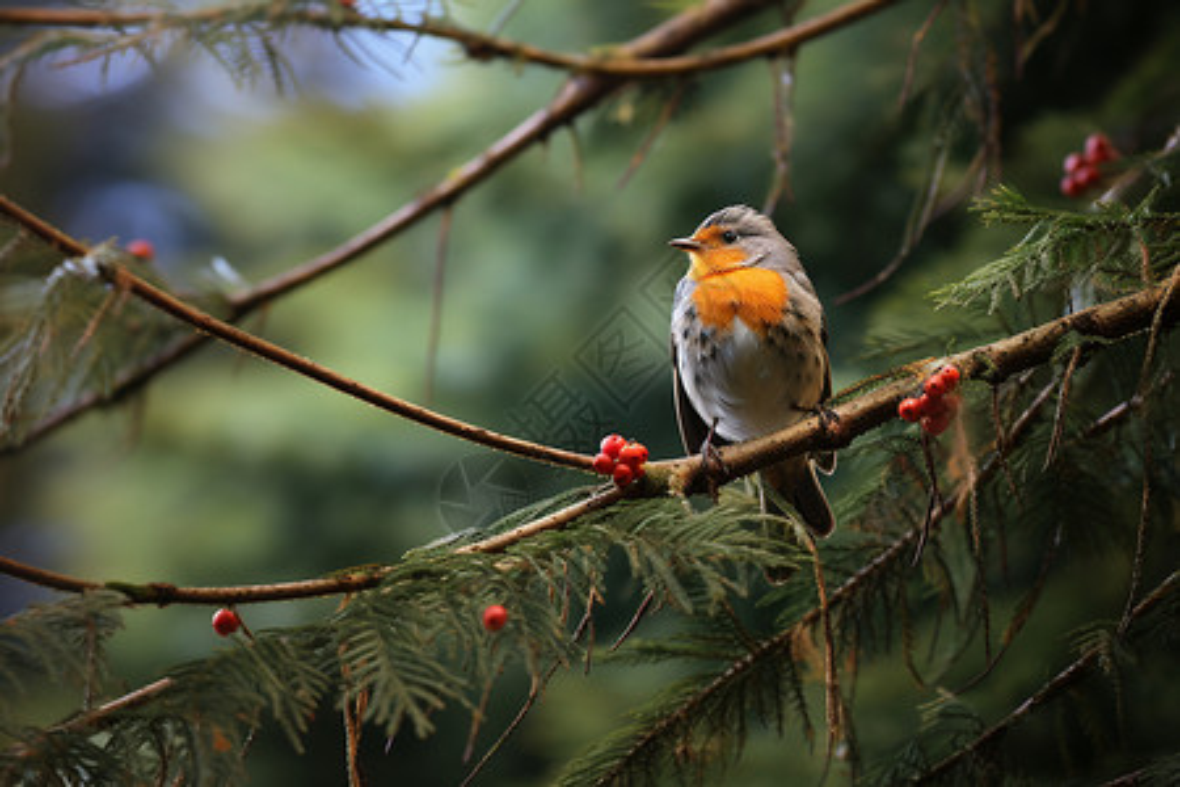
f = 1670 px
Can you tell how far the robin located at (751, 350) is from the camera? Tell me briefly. Maybe 66.4 cm.
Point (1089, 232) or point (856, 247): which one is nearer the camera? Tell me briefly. point (1089, 232)
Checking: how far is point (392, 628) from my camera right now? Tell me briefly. Estimated at 47.4 cm.
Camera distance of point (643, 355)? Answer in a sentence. The camera is 75.4 cm from point (643, 355).
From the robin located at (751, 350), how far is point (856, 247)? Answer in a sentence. I get 19.8 cm.
